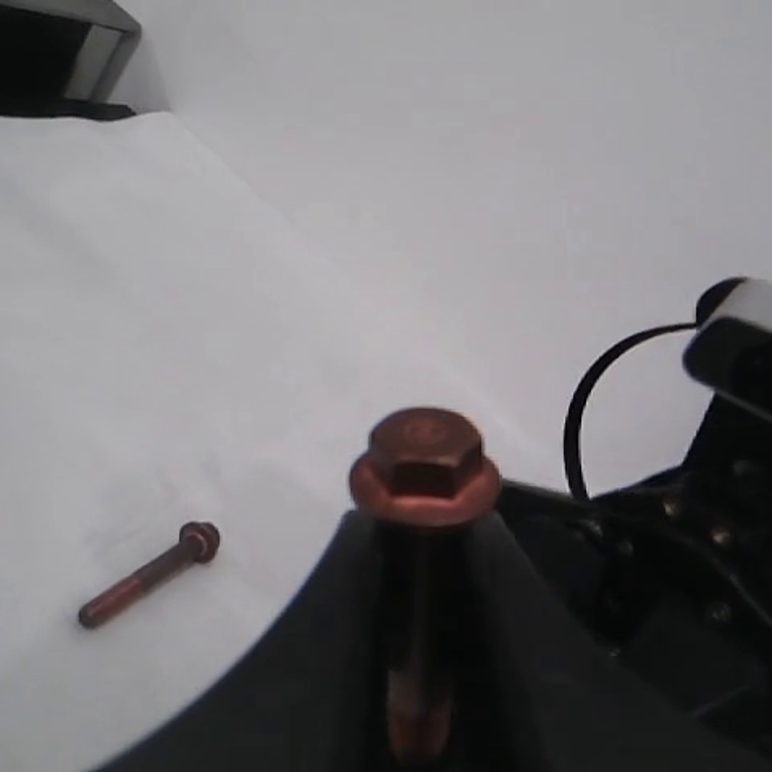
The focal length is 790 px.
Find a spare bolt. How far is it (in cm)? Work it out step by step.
Pixel: (147, 575)
Endpoints: (78, 614), (216, 531)
Span in the image = sqrt((216 - 78)^2 + (614 - 531)^2) = 161 px
Real span ≈ 7.1 cm
Distance = focal length * real span / span in the image = 790 * 7.1 / 161 = 34.8 cm
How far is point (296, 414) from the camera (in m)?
0.501
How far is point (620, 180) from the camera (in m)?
0.609
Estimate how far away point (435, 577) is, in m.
0.098
